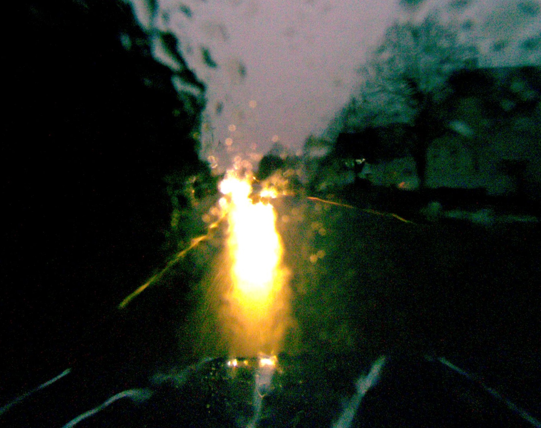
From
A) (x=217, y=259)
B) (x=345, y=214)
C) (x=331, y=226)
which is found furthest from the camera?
(x=345, y=214)

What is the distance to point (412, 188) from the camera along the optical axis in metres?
29.8

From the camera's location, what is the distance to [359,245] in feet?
28.4

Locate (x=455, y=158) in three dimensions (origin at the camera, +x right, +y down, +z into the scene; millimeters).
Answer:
(14933, -4451, 26948)

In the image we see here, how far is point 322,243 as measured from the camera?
907 cm

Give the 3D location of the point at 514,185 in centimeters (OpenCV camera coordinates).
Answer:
(1573, -181, 2168)

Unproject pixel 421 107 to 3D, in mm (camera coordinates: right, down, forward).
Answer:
(9037, -6356, 19714)

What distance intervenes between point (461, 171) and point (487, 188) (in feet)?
14.7

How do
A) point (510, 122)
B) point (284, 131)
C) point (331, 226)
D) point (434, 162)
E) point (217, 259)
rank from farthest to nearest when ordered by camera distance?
1. point (284, 131)
2. point (434, 162)
3. point (510, 122)
4. point (331, 226)
5. point (217, 259)

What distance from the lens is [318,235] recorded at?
10428 millimetres

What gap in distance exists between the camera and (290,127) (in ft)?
143

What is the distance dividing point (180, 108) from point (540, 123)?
19.7 meters

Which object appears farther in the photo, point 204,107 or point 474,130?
point 474,130

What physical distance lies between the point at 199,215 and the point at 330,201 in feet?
43.0

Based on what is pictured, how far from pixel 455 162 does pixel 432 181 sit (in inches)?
102

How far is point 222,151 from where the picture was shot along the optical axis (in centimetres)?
4063

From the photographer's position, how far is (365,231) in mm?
11095

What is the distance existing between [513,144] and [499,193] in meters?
5.14

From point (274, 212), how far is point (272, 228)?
6003mm

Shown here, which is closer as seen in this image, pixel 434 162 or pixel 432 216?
pixel 432 216

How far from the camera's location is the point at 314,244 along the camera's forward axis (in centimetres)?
895

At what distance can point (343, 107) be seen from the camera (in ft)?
98.9

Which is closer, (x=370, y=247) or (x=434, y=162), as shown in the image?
(x=370, y=247)
